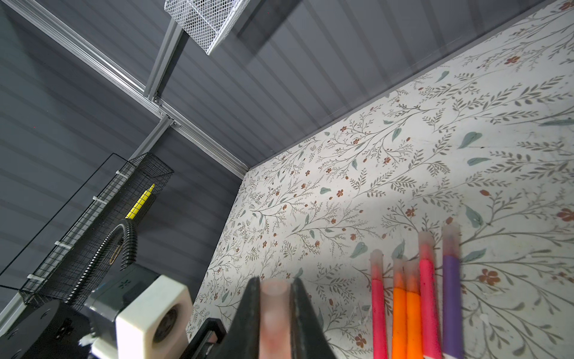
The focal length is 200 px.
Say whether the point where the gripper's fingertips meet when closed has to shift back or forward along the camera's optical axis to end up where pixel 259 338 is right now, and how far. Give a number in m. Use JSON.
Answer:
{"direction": "back", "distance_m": 0.034}

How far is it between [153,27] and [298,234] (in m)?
0.65

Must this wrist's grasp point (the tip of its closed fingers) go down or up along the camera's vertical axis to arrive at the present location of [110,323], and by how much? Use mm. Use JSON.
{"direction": "down", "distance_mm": 23}

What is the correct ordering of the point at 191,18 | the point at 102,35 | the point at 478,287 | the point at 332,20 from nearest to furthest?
the point at 478,287, the point at 191,18, the point at 332,20, the point at 102,35

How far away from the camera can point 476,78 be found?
13.23 inches

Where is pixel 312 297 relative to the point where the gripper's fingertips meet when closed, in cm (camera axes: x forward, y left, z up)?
(25.2, -6.3, -14.7)

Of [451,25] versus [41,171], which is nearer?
[451,25]

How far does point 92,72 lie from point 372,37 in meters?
0.85

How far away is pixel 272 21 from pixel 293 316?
560mm

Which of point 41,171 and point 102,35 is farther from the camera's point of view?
point 102,35

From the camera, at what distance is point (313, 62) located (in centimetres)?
52.0

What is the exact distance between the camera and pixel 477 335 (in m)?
0.20

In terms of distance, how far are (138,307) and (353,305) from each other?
28.6 cm

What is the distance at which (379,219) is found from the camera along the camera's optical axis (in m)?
0.33

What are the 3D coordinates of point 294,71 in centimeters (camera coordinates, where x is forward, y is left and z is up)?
(54.9, -4.8, 26.6)

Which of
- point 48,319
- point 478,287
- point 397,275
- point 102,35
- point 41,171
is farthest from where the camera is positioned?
point 102,35

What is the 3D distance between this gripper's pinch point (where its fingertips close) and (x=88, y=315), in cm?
10.9

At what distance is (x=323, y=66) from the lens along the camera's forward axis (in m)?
0.52

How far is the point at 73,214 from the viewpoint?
21.44 inches

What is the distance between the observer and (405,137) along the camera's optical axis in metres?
0.38

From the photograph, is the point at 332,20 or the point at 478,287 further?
the point at 332,20

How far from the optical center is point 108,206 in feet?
1.94

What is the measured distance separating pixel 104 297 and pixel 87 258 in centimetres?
60.9

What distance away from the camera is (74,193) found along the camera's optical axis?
21.85 inches

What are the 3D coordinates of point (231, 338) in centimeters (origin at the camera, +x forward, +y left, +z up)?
(5.8, 1.3, -4.4)

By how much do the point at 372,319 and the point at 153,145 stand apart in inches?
30.91

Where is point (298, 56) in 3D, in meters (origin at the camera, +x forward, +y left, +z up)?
(0.517, -0.056, 0.287)
